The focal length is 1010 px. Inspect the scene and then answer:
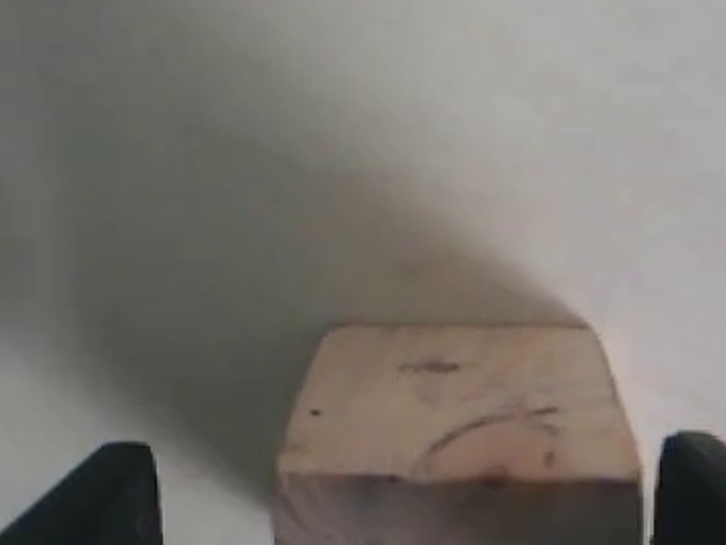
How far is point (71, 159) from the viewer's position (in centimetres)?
14.2

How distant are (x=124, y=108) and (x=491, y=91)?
0.164 ft

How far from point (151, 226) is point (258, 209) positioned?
0.051 ft

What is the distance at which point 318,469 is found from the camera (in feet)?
0.359

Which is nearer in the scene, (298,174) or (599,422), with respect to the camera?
(599,422)

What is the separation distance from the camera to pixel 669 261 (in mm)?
138

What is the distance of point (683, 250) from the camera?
138 mm

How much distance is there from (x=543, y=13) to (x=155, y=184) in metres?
0.058

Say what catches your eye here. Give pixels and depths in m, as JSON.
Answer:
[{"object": "small cube", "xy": [463, 539], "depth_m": 0.109}]

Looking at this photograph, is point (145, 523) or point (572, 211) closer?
point (145, 523)

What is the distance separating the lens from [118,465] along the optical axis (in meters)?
0.109

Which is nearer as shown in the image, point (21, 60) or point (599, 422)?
point (599, 422)

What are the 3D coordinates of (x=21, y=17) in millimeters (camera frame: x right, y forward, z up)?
(-45, 137, 34)

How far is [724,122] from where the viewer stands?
0.132 m

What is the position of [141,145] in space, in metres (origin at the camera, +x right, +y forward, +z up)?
(-0.031, 0.141, 0.018)

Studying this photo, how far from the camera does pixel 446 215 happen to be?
0.458 feet

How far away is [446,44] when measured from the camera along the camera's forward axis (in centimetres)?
13.2

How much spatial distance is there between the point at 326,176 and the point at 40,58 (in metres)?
0.042
